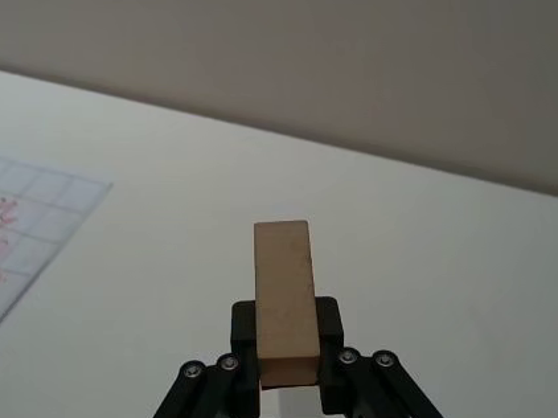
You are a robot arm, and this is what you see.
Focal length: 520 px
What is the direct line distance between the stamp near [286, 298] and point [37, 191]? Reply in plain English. They're about 257 millimeters apart.
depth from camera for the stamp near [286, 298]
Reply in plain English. Maybe 165 millimeters.
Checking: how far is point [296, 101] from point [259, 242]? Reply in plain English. approx 272 millimeters
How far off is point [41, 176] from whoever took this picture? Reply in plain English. I'd say 364 millimeters.
